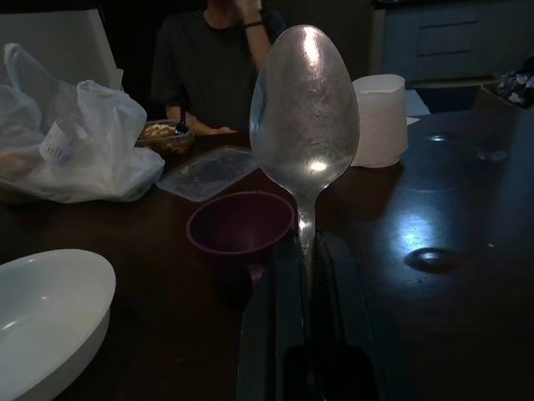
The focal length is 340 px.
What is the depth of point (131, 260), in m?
0.36
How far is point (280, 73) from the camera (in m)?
0.12
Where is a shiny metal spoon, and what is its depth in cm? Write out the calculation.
Position in the image: (304, 133)
Edge pixels: (258, 162), (350, 162)
Span in pixels = 350 − 258 = 92 px
True span ≈ 3.4 cm
Distance = focal length × true span / span in pixels = 340 × 3.4 / 92 = 12.6 cm
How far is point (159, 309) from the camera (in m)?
0.29
